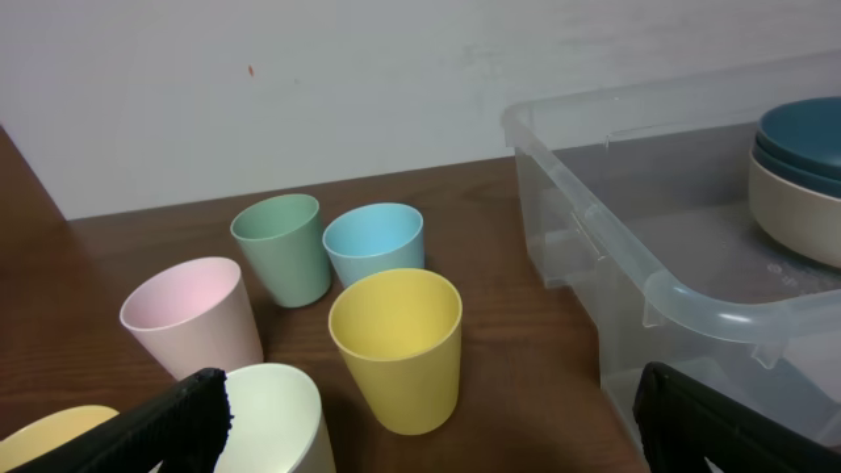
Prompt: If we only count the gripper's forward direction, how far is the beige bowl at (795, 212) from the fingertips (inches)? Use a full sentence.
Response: Along the gripper's pointing direction, the beige bowl at (795, 212) lies ahead of the fingertips by 8.4 inches.

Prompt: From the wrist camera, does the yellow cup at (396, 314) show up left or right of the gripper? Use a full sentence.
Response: To bring the tool in line with the yellow cup at (396, 314), nudge it left.

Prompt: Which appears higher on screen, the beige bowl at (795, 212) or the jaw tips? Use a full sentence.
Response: In the picture, the beige bowl at (795, 212) appears higher than the jaw tips.

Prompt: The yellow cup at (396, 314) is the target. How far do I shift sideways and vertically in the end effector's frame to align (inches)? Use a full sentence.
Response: The sideways and vertical offset from the gripper's axis to the yellow cup at (396, 314) is 0.7 inches to the left and 3.9 inches down.

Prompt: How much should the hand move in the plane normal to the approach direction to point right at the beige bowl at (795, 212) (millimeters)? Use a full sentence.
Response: The alignment correction needed for the beige bowl at (795, 212) in the gripper frame is 270 millimeters to the right and 46 millimeters down.

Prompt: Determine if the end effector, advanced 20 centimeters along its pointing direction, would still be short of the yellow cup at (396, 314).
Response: No.

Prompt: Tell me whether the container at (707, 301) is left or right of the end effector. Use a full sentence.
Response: To bring the tool in line with the container at (707, 301), nudge it right.

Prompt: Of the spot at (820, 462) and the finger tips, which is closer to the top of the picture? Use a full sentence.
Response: The finger tips are nearer the top of the picture than the spot at (820, 462).

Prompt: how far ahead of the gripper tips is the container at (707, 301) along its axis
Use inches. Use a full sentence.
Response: The forward offset of the container at (707, 301) from the gripper's fingertips along the gripper's axis is 2.1 inches.

